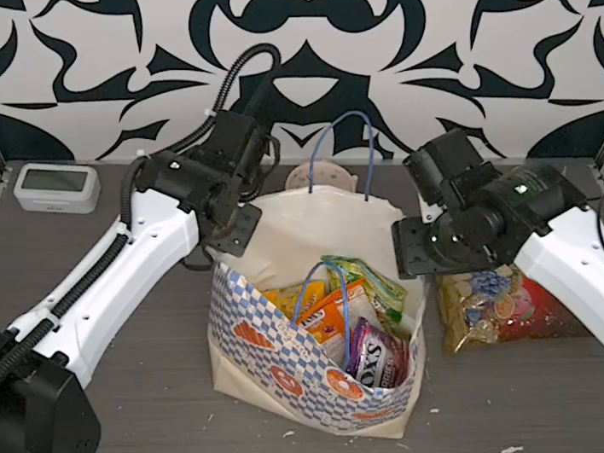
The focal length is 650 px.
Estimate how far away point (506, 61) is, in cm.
112.0
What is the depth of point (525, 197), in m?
0.538
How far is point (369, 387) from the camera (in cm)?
67.5
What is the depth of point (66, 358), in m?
0.477
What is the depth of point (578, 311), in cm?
52.1
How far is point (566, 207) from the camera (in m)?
0.534
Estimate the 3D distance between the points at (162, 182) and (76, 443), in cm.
23.6
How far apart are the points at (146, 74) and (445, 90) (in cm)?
53.3
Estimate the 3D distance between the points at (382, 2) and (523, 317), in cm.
53.4
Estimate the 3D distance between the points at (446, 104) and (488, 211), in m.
0.687
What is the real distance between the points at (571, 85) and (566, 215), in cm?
73.1
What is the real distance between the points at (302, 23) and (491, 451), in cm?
70.9
